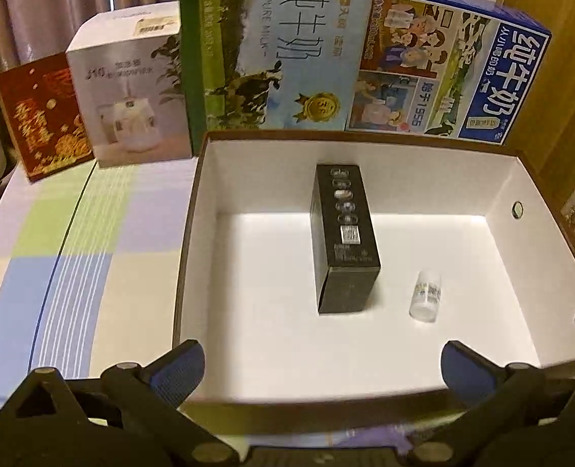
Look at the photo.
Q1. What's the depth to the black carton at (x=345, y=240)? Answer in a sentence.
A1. The z-distance from the camera to the black carton at (x=345, y=240) is 31.3 centimetres.

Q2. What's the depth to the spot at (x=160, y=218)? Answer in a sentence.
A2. The z-distance from the camera to the spot at (x=160, y=218) is 42.6 centimetres.

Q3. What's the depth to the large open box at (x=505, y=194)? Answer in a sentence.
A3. The z-distance from the camera to the large open box at (x=505, y=194) is 39.8 centimetres.

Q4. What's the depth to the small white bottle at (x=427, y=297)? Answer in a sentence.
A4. The z-distance from the camera to the small white bottle at (x=427, y=297) is 34.2 centimetres.

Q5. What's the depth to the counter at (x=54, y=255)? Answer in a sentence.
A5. The z-distance from the camera to the counter at (x=54, y=255) is 38.2 centimetres.

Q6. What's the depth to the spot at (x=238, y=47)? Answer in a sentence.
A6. The z-distance from the camera to the spot at (x=238, y=47) is 37.7 centimetres.

